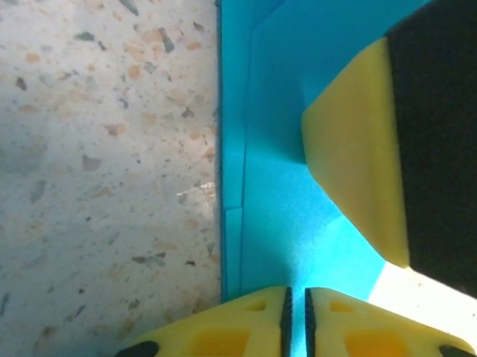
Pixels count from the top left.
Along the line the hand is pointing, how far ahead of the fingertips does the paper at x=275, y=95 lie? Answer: 2.1 centimeters
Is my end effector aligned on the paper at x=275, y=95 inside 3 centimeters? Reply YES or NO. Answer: NO
